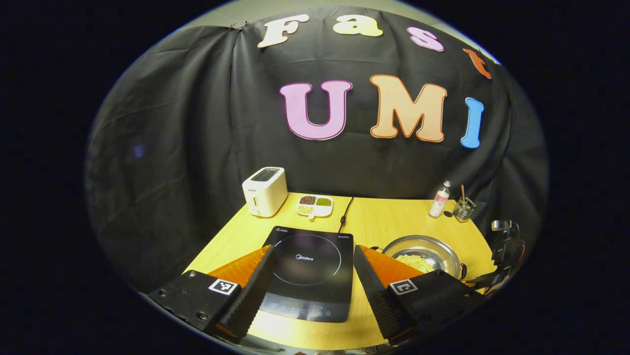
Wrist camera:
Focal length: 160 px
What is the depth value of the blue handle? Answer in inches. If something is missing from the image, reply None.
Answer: None
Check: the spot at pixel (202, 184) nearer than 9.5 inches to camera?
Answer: No.
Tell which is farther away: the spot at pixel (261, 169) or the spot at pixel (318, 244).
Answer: The spot at pixel (261, 169).
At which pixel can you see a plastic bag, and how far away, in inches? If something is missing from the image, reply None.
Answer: None
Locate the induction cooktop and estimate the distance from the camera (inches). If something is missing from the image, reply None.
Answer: (310, 271), 13.0 inches
